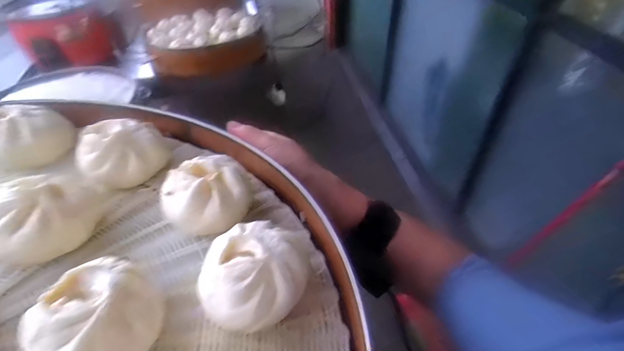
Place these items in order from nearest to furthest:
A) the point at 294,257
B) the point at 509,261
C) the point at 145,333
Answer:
the point at 145,333, the point at 294,257, the point at 509,261

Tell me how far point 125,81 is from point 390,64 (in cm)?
161.4

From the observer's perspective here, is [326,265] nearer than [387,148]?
Yes

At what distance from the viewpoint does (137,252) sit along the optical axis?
254mm

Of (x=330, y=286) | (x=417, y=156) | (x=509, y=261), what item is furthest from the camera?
(x=417, y=156)

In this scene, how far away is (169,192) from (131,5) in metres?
1.700

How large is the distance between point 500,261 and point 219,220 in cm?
119.8

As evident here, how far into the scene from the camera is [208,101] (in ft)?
5.751

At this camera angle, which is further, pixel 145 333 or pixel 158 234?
pixel 158 234

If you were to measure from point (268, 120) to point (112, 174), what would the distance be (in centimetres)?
156.0

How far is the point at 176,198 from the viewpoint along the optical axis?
257 mm

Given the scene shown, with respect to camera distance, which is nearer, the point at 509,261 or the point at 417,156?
the point at 509,261

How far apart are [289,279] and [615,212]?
37.38 inches

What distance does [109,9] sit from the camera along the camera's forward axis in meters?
1.541

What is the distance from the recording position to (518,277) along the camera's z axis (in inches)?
44.65

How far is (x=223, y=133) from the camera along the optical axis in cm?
33.6

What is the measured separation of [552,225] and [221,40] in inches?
50.43

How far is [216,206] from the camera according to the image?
25.4 centimetres

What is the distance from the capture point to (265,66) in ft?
5.458

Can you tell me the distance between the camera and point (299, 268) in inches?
8.55

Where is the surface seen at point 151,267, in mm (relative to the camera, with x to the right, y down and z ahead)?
(-116, 66, 245)

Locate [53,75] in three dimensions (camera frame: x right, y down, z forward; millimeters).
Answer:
(-962, -373, 1263)

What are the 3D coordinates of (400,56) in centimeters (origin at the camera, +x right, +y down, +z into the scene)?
(53.7, -72.0, 205.6)
